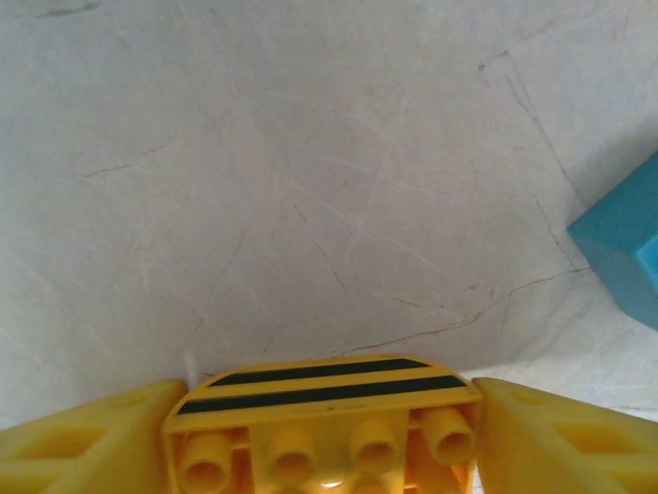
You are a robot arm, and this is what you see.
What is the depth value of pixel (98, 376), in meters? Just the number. 0.090
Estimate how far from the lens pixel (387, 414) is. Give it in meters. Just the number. 0.074
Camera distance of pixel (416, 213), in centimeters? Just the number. 8.8
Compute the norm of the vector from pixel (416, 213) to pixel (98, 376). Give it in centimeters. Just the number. 8.0
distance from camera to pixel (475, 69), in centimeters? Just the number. 8.0
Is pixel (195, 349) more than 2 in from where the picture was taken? Yep.
